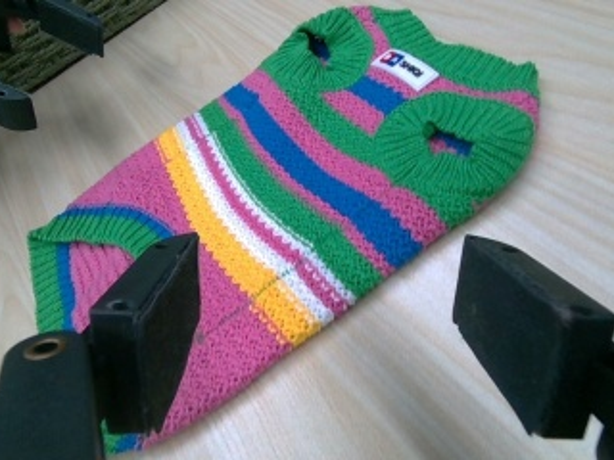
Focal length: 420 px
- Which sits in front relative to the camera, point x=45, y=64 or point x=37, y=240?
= point x=37, y=240
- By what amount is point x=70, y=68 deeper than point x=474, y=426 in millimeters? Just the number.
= 221
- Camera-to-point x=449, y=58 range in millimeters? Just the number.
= 216
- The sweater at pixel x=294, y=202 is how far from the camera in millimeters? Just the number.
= 192
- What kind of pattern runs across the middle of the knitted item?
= It has stripes in several bright colours.
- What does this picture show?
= A colourful knitted garment that looks like a small pet sweater lies on a light wood-grain surface, with black gripper parts at the edges of the view.
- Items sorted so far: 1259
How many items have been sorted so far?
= 1259 items have been sorted so far.
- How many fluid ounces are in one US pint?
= 16 fluid ounces
